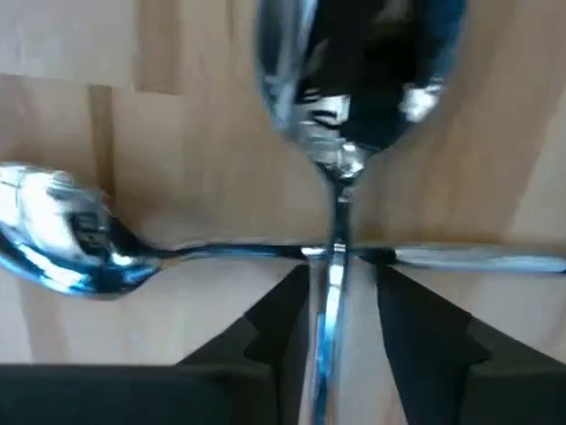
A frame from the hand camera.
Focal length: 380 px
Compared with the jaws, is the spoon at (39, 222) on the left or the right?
Left

